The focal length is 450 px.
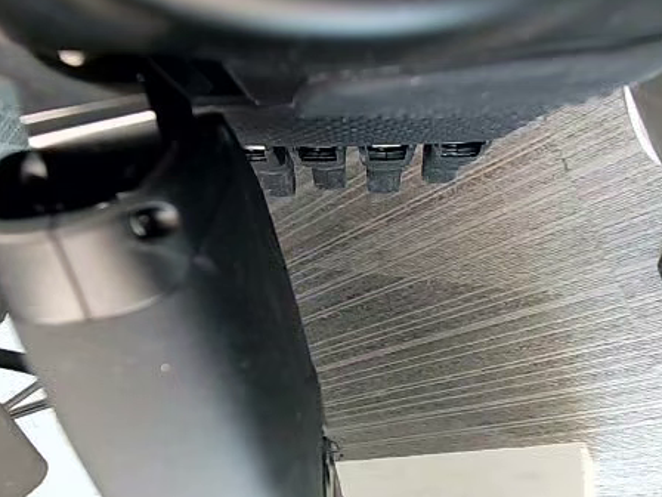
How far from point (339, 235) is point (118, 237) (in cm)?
81.0

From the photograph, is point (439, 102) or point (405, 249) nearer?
point (439, 102)

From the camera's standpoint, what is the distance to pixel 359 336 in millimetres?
928

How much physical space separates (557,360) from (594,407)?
110mm

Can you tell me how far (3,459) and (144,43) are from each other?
28.1 cm

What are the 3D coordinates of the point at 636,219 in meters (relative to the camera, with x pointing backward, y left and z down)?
(-0.620, -0.436, -0.041)

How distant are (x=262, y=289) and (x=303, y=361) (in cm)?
2.0

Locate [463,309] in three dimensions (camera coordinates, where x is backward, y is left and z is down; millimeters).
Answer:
(-794, -242, 112)

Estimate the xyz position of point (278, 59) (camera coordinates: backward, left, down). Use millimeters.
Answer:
(-54, 6, -22)

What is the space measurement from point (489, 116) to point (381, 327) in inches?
33.32

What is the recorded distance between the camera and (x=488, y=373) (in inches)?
32.28

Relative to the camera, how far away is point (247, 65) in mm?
56

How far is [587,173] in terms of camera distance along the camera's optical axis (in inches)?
24.68

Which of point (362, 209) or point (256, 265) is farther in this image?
point (362, 209)

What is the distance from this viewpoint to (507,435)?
2.778 feet

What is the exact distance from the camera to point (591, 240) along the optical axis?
65.6 cm

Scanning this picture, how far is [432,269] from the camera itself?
79.2 cm

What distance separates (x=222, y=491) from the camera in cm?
6.2

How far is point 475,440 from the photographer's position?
0.881 meters

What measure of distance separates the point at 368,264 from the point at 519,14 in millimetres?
805

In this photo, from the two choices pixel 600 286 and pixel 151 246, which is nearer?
pixel 151 246
